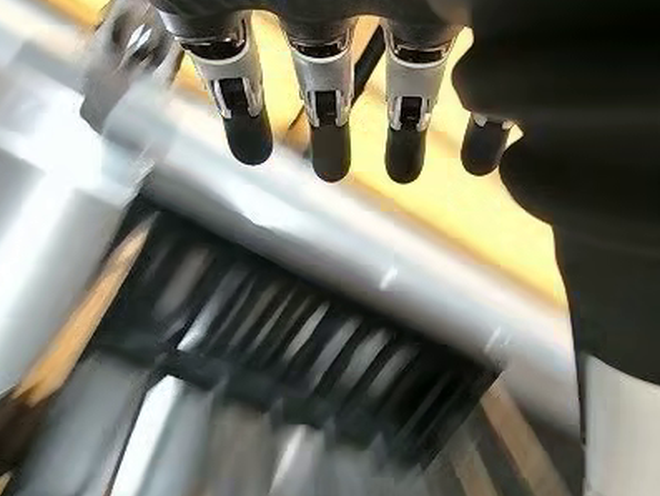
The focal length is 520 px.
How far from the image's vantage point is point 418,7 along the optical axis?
0.266 ft

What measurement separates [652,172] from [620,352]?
2.9 centimetres

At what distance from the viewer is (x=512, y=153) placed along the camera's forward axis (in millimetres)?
71

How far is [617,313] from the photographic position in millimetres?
69

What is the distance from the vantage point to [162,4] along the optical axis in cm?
9.7

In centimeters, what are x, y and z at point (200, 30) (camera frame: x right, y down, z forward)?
(-2.8, -4.6, 11.5)

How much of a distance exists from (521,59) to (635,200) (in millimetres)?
20

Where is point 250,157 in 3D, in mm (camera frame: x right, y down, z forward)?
(-28, -32, 186)

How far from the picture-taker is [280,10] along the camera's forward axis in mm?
88

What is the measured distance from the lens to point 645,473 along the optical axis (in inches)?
3.21

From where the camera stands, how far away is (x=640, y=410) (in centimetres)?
7.5

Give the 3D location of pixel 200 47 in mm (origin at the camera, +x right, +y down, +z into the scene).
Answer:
(-32, -49, 133)

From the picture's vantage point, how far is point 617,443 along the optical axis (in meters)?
0.082

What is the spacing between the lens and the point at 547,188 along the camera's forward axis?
0.066m

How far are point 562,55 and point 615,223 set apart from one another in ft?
0.066
